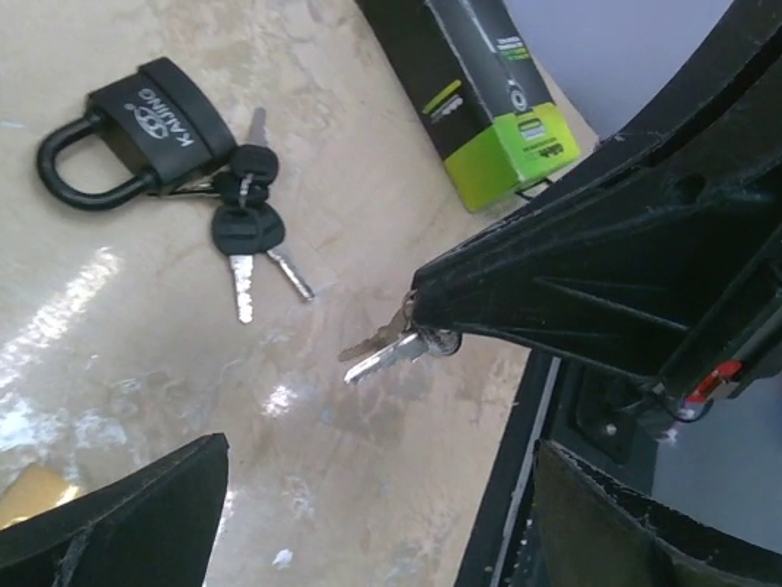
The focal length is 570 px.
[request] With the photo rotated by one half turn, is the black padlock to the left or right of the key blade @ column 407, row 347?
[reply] right
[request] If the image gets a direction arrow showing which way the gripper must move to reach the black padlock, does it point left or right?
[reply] left
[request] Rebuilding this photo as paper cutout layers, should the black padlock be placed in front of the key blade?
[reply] no
